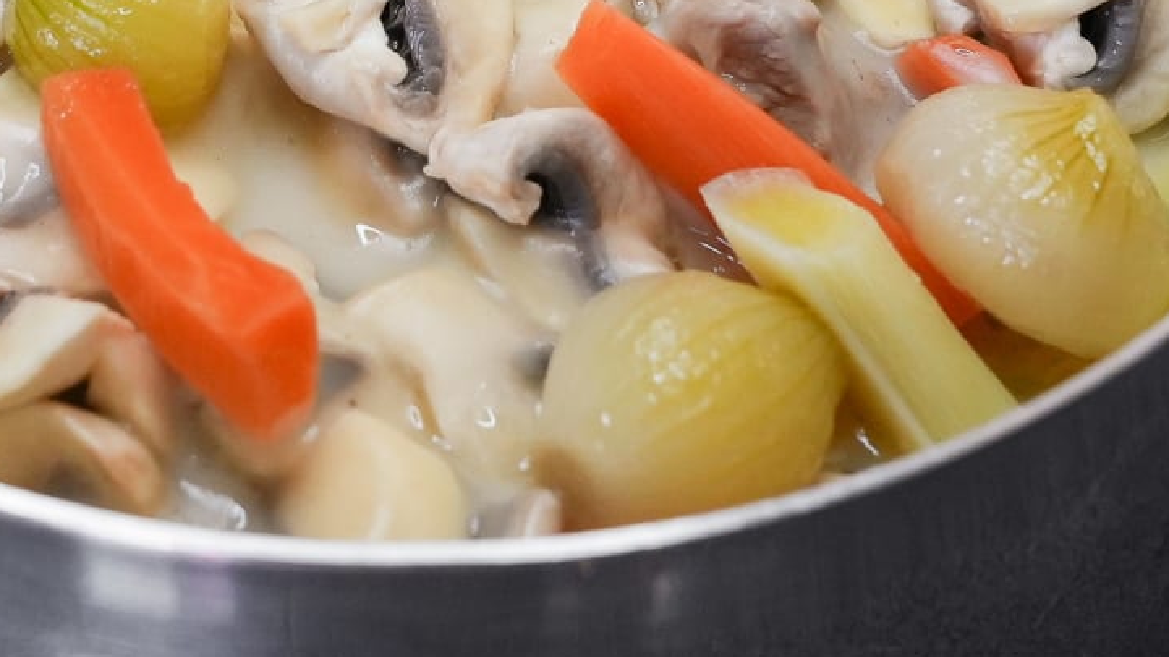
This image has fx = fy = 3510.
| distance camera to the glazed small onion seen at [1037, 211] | 39.4 cm. |
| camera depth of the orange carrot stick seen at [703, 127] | 41.3 cm. |
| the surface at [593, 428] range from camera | 37.8 cm. |
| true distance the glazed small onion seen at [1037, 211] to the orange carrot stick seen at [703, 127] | 4.2 cm. |
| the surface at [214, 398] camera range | 39.0 cm. |
